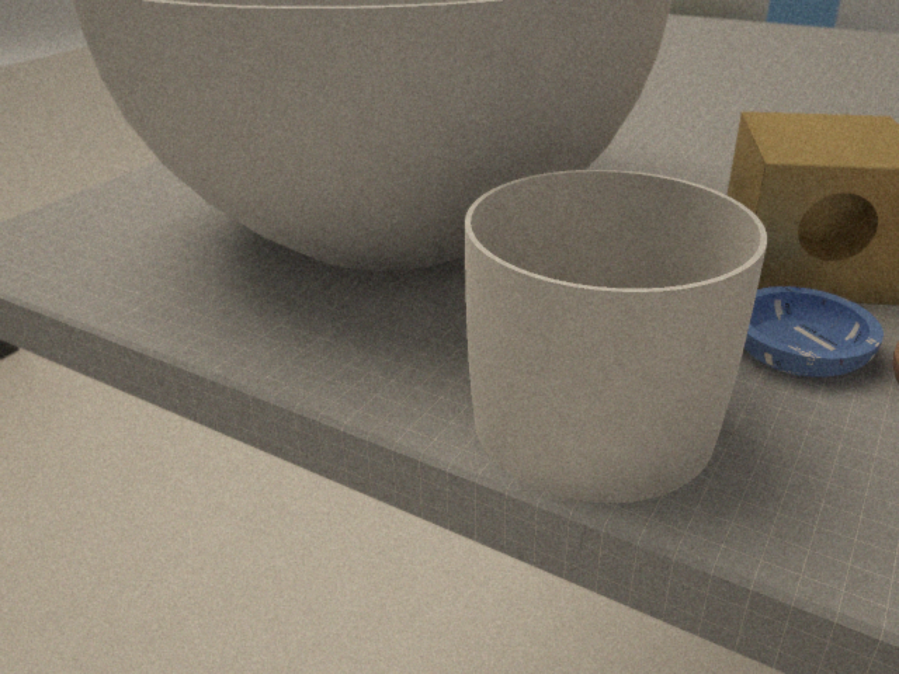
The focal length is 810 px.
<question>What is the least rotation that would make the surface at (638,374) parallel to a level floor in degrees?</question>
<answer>89°</answer>
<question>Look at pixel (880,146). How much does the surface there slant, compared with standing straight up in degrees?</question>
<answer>90°</answer>
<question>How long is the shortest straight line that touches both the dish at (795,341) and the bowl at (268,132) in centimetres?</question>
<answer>8 cm</answer>
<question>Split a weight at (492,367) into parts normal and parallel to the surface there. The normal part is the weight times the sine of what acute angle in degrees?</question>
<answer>2°</answer>
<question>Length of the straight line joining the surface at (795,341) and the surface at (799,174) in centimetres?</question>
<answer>7 cm</answer>
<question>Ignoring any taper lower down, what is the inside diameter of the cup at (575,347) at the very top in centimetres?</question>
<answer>8 cm</answer>
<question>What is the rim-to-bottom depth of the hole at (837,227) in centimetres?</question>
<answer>2 cm</answer>
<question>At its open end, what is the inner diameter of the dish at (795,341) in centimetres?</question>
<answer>4 cm</answer>
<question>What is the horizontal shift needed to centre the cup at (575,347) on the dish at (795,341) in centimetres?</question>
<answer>10 cm</answer>
